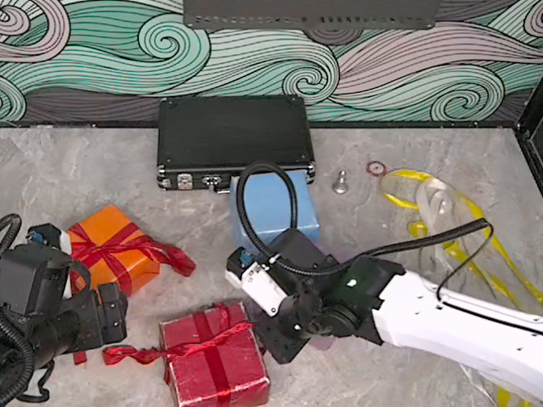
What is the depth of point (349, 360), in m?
0.912
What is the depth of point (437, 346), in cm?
54.8
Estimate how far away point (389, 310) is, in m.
0.565
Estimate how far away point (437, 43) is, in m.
1.130
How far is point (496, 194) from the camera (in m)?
1.129
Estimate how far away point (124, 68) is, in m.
1.191
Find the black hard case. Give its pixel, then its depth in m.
(217, 140), 1.161 m
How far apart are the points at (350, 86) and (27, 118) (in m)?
0.694
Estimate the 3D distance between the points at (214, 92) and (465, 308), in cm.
78.0
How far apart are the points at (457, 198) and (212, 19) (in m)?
0.566
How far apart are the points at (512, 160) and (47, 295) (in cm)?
99.1
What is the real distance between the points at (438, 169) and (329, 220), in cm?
26.5
